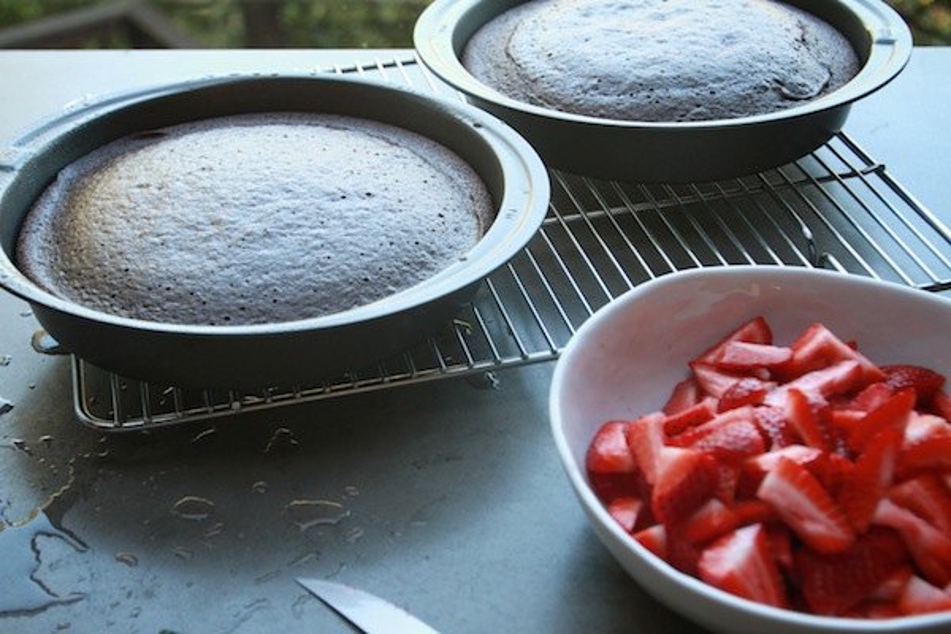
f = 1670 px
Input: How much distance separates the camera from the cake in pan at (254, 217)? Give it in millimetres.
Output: 728 mm
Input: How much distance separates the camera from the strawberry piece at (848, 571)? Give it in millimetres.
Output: 567 mm
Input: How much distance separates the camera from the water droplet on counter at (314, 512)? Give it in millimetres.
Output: 659 mm
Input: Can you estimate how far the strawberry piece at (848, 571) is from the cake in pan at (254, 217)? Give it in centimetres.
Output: 30.4 cm
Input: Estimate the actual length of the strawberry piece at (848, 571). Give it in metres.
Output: 0.038 m
